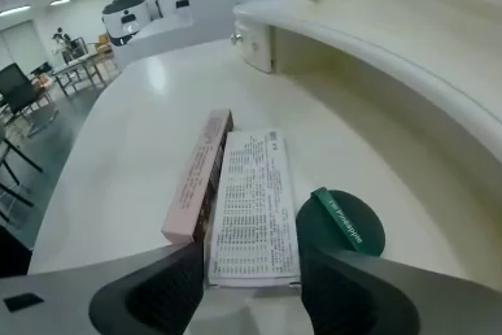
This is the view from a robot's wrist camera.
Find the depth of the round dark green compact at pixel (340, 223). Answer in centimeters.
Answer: 10.6 cm
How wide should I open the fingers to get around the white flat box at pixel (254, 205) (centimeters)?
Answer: 5.2 cm
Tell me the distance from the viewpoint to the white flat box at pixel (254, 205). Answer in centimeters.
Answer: 12.1 cm
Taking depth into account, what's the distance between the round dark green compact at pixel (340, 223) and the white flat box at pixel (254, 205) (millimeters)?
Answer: 53 mm
